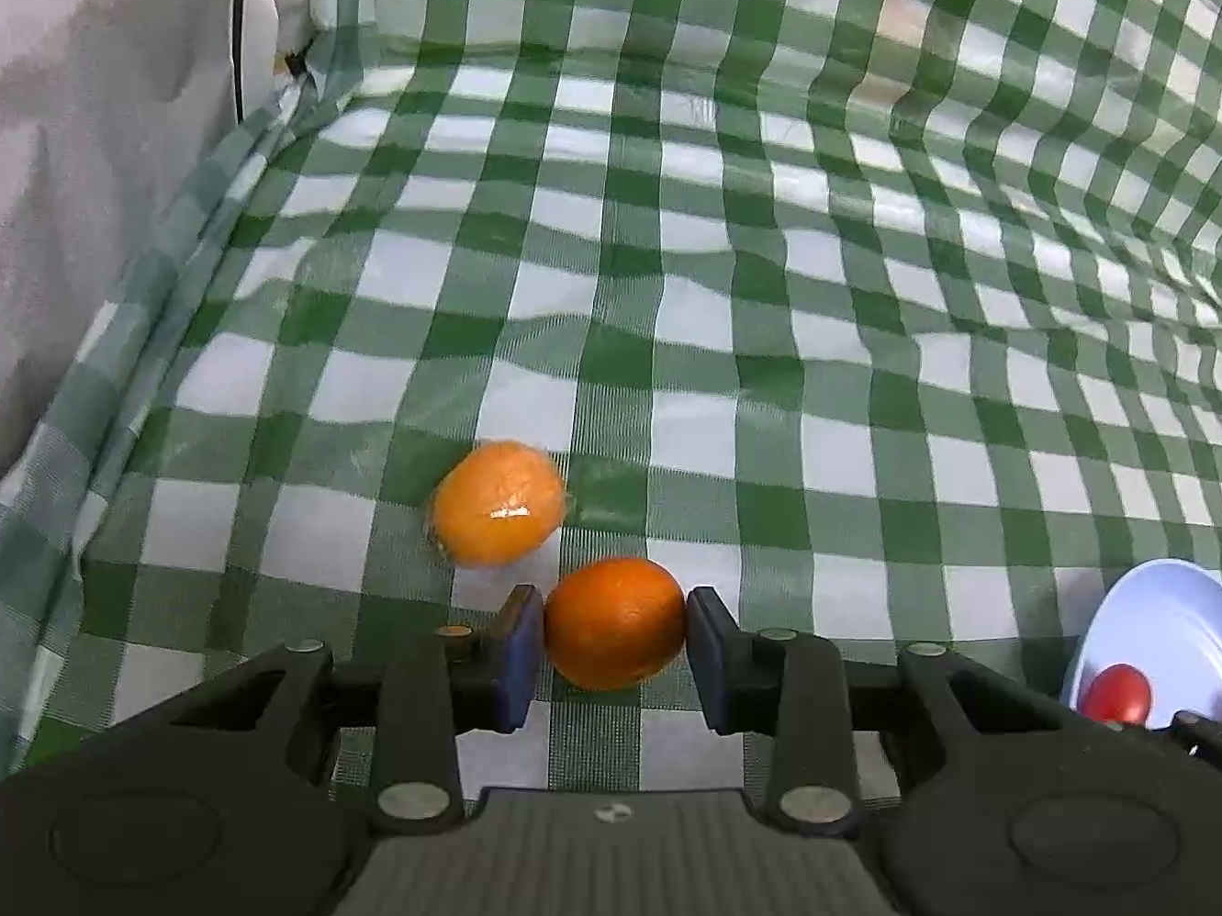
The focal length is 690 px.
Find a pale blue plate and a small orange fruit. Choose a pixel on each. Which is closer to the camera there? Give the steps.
Pale blue plate: pixel (1170, 618), depth ≈ 23.8 cm
Small orange fruit: pixel (614, 618), depth ≈ 14.6 cm
Compare the depths: 14.6 < 23.8
Closer: small orange fruit
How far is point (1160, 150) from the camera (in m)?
0.382
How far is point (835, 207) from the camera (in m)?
0.351
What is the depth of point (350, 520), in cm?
20.7
